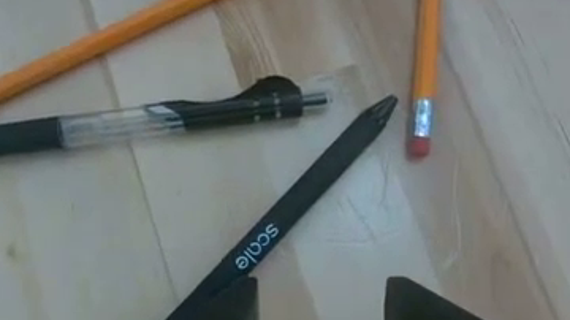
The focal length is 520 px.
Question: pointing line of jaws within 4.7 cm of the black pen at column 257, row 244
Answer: yes

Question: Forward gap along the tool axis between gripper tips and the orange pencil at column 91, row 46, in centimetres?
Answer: Around 9.7 cm forward.

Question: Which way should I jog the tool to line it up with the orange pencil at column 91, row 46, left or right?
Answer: Left for the orange pencil at column 91, row 46.

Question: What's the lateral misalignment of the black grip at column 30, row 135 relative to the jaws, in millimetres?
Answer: Close to 93 mm left.

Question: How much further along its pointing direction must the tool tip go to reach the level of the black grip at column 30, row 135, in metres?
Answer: 0.075 m from the fingertips.

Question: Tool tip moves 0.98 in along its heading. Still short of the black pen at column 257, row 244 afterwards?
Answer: yes

